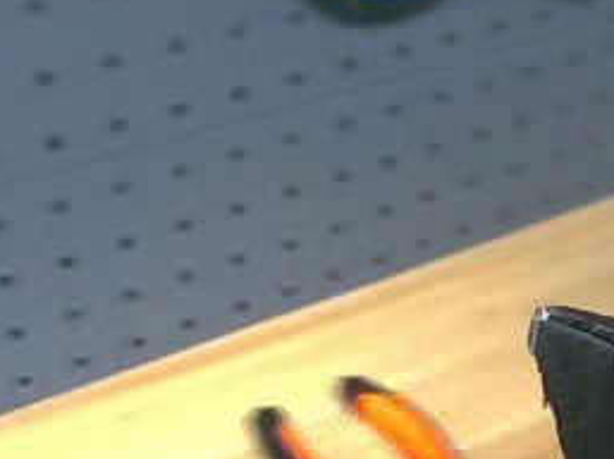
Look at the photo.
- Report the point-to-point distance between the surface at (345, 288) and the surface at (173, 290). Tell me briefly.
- ~9.3 cm
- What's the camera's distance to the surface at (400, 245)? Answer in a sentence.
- It's 46.1 cm away.
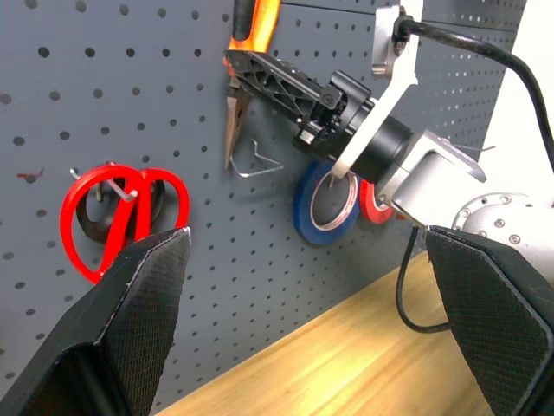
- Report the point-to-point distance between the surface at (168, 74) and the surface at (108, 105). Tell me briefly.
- ~4.6 cm
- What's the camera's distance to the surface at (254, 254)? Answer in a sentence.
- It's 36.4 cm away.
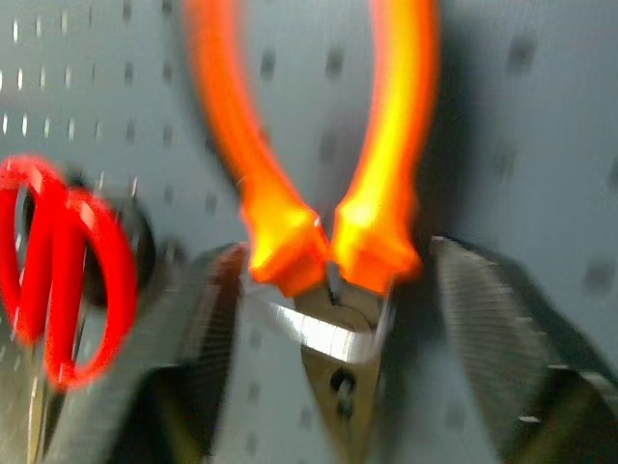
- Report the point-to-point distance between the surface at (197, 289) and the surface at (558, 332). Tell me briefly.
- ~6.5 cm
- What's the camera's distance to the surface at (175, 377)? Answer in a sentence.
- It's 6.0 cm away.
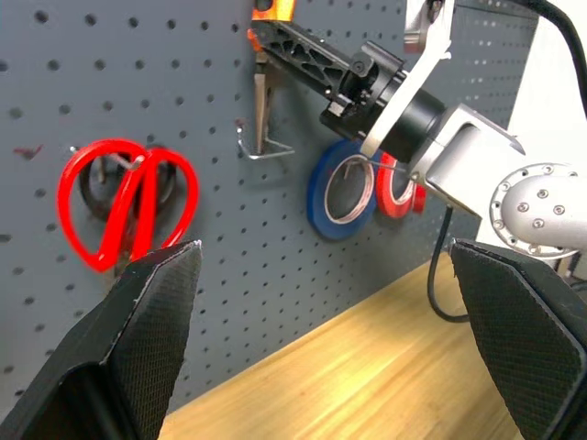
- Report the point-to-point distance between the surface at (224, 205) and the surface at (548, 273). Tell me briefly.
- ~26.2 cm
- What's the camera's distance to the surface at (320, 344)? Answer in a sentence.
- It's 46.0 cm away.
